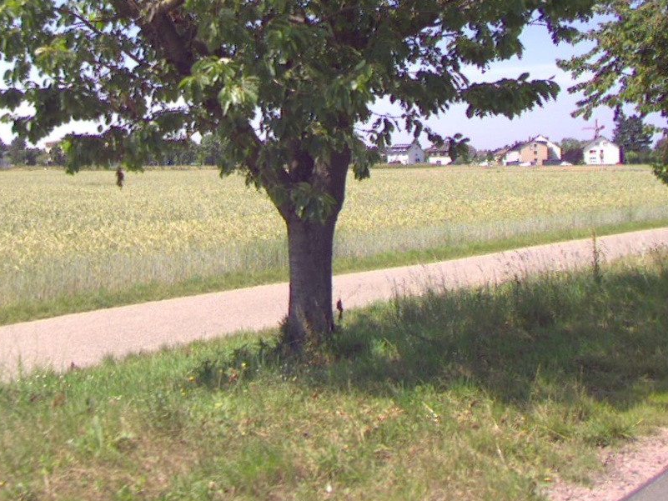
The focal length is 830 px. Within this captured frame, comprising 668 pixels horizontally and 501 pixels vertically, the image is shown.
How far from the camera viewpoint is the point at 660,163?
21.5 m

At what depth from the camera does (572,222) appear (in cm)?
2888

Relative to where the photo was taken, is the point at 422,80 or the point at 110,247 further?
the point at 110,247

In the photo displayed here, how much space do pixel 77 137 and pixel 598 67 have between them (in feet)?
52.9

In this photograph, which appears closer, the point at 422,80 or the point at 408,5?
the point at 422,80

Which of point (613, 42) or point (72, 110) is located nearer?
point (72, 110)

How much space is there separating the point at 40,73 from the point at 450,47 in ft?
10.9

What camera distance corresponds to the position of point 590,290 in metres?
9.95

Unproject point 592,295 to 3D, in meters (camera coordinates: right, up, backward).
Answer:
(2.65, -0.42, -9.75)

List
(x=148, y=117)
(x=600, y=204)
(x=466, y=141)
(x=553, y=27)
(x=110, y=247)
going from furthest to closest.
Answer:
1. (x=600, y=204)
2. (x=110, y=247)
3. (x=553, y=27)
4. (x=148, y=117)
5. (x=466, y=141)

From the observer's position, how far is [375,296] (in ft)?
48.8

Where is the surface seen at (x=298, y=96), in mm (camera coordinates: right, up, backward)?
(-245, 1010, -5674)

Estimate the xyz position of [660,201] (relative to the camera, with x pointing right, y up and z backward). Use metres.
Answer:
(11.93, 1.96, -34.64)

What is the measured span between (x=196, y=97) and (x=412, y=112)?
1.83m

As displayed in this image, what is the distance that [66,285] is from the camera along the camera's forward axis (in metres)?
14.0

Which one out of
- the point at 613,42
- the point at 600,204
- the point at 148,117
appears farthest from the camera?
the point at 600,204

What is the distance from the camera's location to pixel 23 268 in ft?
41.3

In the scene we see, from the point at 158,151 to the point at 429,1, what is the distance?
2.83 metres

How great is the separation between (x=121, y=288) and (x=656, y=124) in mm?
11991

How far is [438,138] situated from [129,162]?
3034 millimetres

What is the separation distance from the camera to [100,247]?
46.1 feet

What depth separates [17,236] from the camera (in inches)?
582

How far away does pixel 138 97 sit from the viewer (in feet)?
22.5
